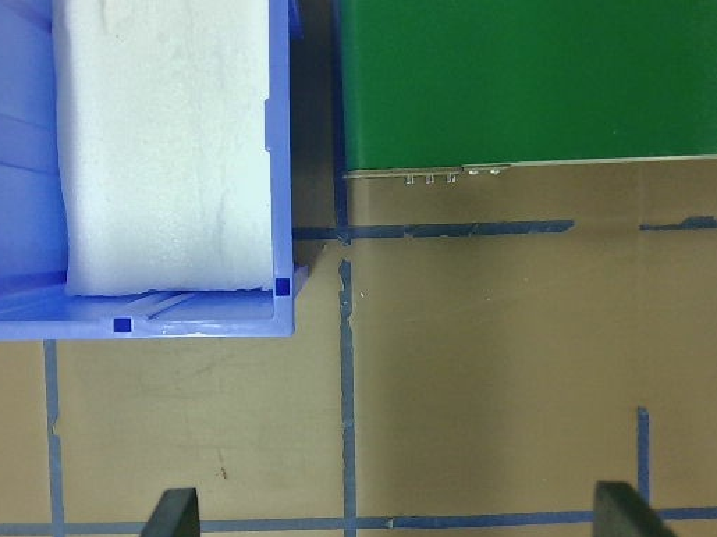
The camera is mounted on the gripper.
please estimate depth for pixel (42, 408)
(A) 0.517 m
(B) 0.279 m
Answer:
(A) 0.517 m
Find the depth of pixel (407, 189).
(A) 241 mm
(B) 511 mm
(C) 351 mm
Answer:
(B) 511 mm
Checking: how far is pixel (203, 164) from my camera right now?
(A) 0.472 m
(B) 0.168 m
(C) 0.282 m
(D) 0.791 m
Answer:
(A) 0.472 m
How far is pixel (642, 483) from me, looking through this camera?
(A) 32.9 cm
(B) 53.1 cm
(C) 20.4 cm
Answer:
(B) 53.1 cm
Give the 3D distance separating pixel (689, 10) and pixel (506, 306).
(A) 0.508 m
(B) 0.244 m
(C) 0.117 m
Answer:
(B) 0.244 m
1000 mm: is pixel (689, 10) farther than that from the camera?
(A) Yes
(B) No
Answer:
(B) No
